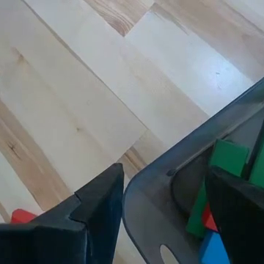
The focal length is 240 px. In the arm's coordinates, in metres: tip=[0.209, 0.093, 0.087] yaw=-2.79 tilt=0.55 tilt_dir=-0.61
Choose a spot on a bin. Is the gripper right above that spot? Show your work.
Bin: at (235, 125)
Going straight down, the gripper lands at: (192, 165)
Offset right in the picture ≈ 0.035 m
Offset up in the picture ≈ 0.033 m
Picture right, in the arm's axes = (cos(yaw), sin(yaw)) = (cos(-2.79), sin(-2.79)) = (-0.939, -0.344)
Picture up, in the arm's axes = (-sin(yaw), cos(yaw)) = (0.344, -0.939)
Move = offset right · picture right + offset up · picture up = 0.035 · (-0.939, -0.344) + 0.033 · (0.344, -0.939) = (-0.022, -0.043) m
Target = tip + move = (0.209, 0.093) + (-0.022, -0.043) = (0.187, 0.050) m
Distance to move = √((-0.022)² + (-0.043)²) = 0.048 m
Lined up (within 0.02 m)? 0.048 ≥ 0.02, so no
